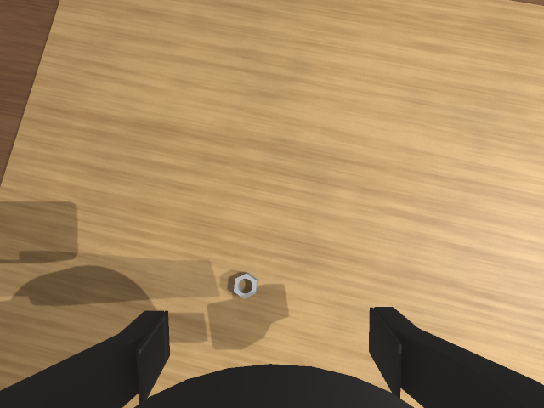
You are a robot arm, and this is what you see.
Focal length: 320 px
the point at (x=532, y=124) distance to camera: 19.6 cm
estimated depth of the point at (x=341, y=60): 20.7 cm
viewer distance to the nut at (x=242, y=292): 18.8 cm
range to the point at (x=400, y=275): 19.0 cm
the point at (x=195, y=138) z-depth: 20.6 cm
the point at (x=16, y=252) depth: 20.3 cm
